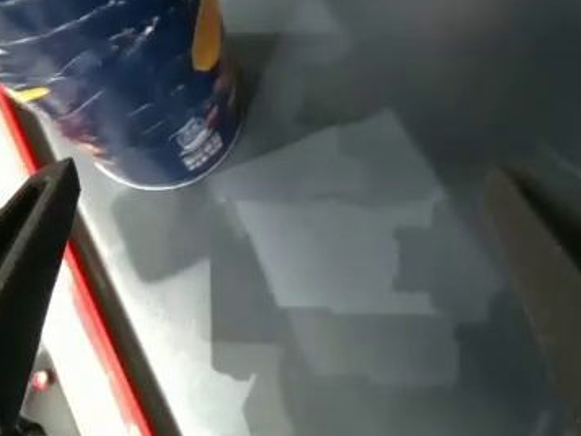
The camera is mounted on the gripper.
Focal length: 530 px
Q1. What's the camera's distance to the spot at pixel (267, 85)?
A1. Approx. 230 millimeters

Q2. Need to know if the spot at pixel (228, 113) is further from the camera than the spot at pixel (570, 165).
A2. No

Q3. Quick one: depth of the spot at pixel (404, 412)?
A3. Approx. 207 millimeters

